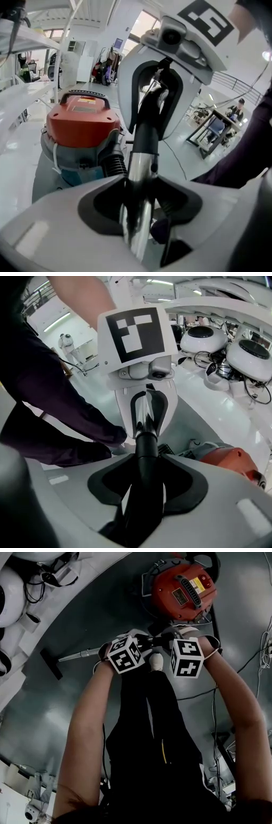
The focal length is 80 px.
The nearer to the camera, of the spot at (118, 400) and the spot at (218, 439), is the spot at (118, 400).
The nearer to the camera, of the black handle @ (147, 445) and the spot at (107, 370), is the spot at (107, 370).
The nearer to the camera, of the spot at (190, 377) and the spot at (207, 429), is the spot at (207, 429).
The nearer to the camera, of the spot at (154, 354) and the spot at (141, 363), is the spot at (154, 354).
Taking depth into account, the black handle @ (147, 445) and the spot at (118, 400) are 82 millimeters apart.
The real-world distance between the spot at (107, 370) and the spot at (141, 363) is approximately 44 millimeters.
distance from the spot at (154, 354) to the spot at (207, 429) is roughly 672 millimeters
